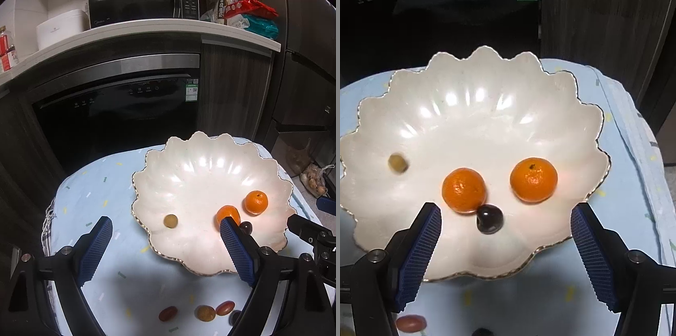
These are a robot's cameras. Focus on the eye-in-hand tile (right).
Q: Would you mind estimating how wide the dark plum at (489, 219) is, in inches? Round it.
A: 1 inch or so.
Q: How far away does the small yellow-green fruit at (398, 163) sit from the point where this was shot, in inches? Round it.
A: I'd say 11 inches.
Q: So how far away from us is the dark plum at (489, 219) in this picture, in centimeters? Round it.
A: Its depth is about 22 centimeters.
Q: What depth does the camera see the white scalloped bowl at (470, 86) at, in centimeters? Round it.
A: Roughly 33 centimeters from the viewpoint.
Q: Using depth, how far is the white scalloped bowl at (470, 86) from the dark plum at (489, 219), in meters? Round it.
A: Estimated: 0.18 meters.
